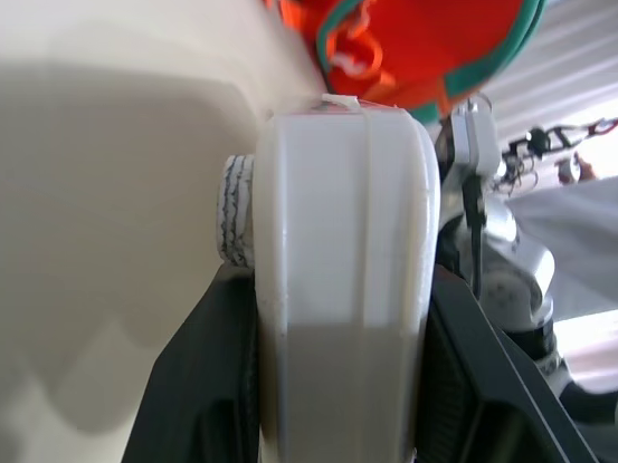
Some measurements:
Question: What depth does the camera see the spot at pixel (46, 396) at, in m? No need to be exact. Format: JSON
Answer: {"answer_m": 0.11}

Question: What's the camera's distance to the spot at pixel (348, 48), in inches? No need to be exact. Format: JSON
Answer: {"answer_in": 17}

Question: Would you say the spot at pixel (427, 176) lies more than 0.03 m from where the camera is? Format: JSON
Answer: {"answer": true}

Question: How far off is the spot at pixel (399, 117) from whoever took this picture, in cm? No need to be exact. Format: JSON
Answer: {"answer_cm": 6}

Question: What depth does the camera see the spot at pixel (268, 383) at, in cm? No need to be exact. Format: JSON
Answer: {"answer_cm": 7}

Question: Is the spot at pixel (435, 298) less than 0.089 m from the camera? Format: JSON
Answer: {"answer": true}

